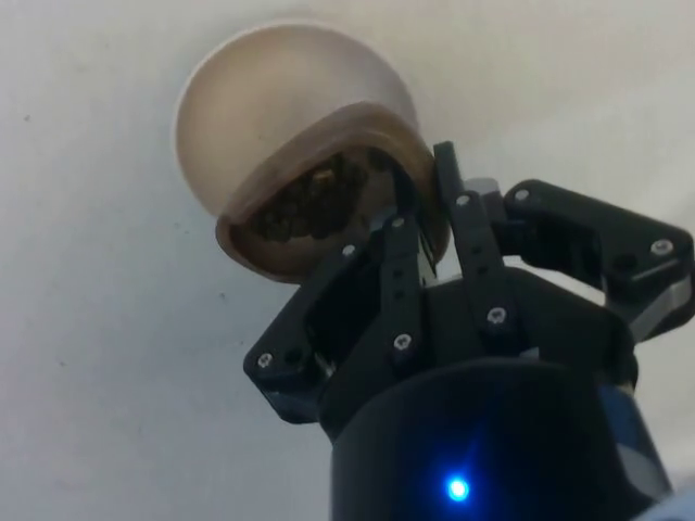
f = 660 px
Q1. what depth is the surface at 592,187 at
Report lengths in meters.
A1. 0.396

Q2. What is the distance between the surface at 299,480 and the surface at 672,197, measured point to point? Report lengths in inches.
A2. 14.0

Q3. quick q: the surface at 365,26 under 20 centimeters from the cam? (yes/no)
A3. no

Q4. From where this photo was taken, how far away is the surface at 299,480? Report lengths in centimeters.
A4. 55.2

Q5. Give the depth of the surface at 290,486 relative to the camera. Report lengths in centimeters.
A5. 55.8

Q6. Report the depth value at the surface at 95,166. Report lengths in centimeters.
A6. 38.3

